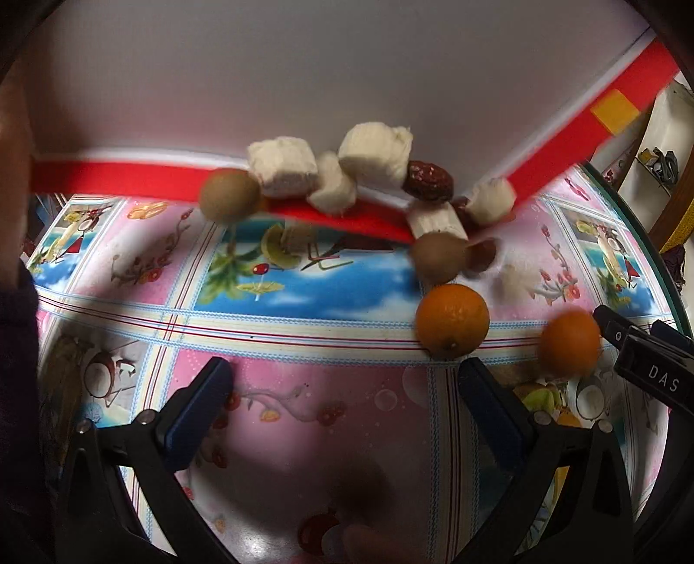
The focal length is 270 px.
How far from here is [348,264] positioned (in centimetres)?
14.7

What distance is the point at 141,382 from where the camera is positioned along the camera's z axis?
4.02 inches

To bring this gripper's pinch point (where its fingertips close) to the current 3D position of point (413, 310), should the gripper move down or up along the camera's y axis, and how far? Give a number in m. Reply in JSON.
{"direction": "up", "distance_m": 0.023}

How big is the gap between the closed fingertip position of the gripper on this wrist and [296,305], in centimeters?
3.5

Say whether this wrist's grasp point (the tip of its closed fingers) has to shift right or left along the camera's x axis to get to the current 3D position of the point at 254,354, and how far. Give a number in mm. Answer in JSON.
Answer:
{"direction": "left", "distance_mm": 41}

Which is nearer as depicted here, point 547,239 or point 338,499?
point 338,499

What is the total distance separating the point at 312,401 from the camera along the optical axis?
0.10 meters

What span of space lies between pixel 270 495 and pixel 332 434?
38mm

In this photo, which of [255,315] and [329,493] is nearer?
[329,493]

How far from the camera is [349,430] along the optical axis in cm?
9.7

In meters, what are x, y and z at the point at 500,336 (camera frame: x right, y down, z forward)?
(0.082, 0.026, 0.120)

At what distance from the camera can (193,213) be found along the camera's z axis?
0.583ft

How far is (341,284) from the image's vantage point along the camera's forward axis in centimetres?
13.9

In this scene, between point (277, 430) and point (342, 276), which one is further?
point (342, 276)

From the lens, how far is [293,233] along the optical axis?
0.16 m

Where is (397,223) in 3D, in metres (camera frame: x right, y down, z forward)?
(0.028, -0.033, 0.134)

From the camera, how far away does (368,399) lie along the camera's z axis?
0.10 m

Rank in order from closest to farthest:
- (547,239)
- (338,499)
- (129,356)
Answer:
(338,499) < (129,356) < (547,239)

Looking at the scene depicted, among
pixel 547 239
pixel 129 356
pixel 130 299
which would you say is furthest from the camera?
pixel 547 239

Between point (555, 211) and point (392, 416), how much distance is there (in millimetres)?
241

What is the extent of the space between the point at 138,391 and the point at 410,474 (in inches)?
5.32

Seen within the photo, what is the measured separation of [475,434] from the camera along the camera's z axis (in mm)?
93

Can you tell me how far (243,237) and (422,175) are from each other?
0.12 meters

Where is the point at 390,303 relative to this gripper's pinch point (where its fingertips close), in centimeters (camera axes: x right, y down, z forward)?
(2.3, -2.6, 0.2)

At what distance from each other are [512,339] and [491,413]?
0.06 metres

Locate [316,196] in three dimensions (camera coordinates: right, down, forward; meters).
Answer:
(-0.011, -0.038, 0.108)
